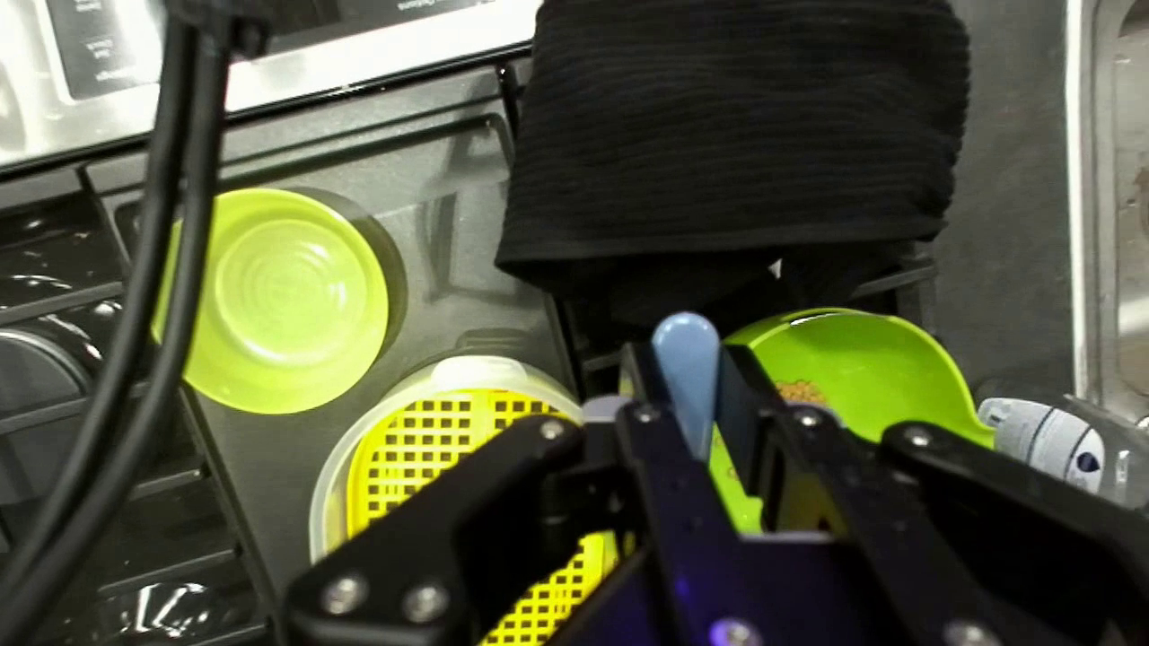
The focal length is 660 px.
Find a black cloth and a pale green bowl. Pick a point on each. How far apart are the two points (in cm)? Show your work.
Black cloth: pixel (735, 135), depth ≈ 29.0 cm
Pale green bowl: pixel (283, 301), depth ≈ 39.1 cm
Offset in the image plane ≈ 25.4 cm
Depth offset = 39.1 - 29.0 = 10.1 cm
Distance = sqrt(offset in the image plane^2 + depth offset^2) = sqrt(25.4^2 + 10.1^2) = 27.3 cm
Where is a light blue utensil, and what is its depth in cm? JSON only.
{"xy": [685, 349], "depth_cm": 16.4}
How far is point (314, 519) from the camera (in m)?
0.355
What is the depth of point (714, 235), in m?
0.301
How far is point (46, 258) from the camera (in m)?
0.383
